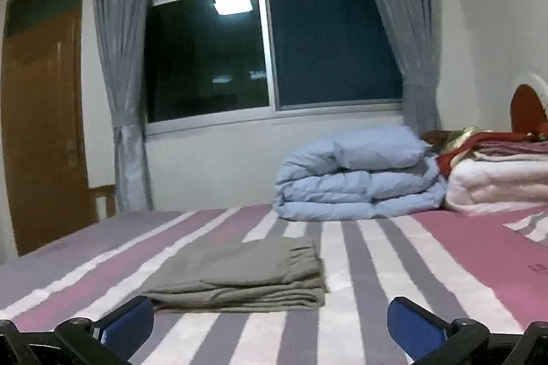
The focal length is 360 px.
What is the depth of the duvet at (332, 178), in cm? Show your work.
Actual span ~ 52.9 cm
Endpoints: (275, 186), (438, 165)
Apparent span = sqrt((438 - 275)**2 + (186 - 165)**2) = 164 px
Distance = focal length * actual span / apparent span = 360 * 52.9 / 164 = 116.1 cm
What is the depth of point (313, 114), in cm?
199.2
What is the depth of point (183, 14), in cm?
198.6
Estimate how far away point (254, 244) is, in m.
0.678
